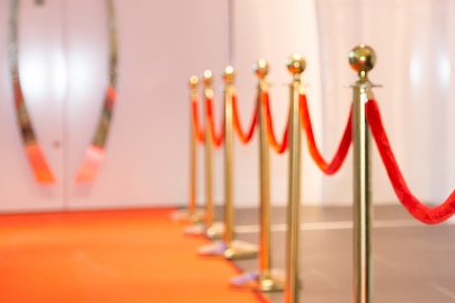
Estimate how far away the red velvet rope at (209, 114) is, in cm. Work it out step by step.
Opposite edges: (209, 97), (221, 146)
Actual size ≈ 40.4 cm
Size in the image = √((221 − 209)² + (146 − 97)²) = 50 px
Focal length ≈ 1050 px
Distance from the camera = focal length × actual size ÷ size in the image = 1050 × 40.4 ÷ 50 = 848.4 cm
